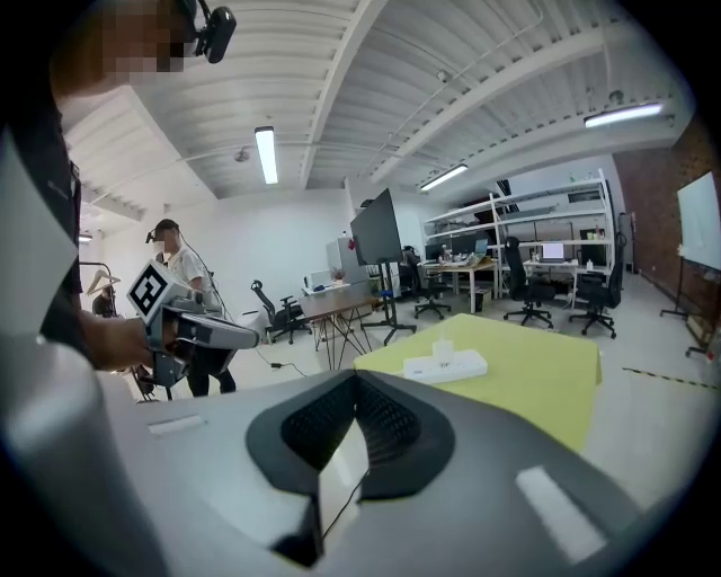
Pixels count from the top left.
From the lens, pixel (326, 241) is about 3.19 m away.
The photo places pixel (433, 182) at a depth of 2.90 m.
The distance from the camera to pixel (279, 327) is 2.60 m.
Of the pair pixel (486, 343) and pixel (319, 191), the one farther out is pixel (319, 191).
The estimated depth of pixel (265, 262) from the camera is 2.80 m.
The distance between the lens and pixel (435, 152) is 2.46 m.
